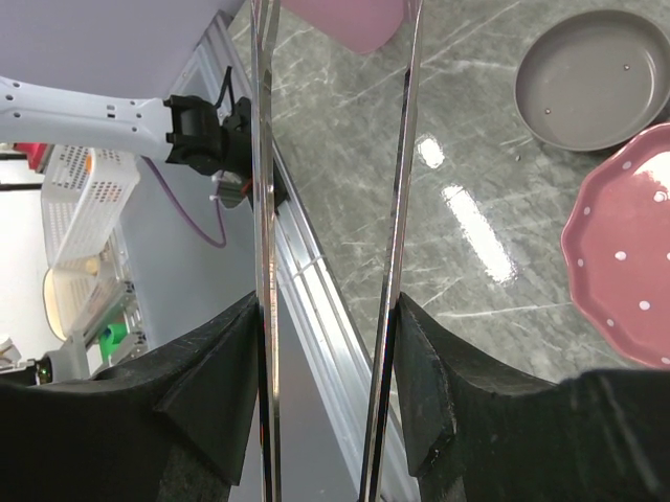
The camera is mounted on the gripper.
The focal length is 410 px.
Pixel (x=391, y=123) appears at a camera distance of 48cm.
Pixel (x=424, y=198) appears at a camera distance of 45cm.
Pixel (x=148, y=251) appears at a camera distance of 86cm.
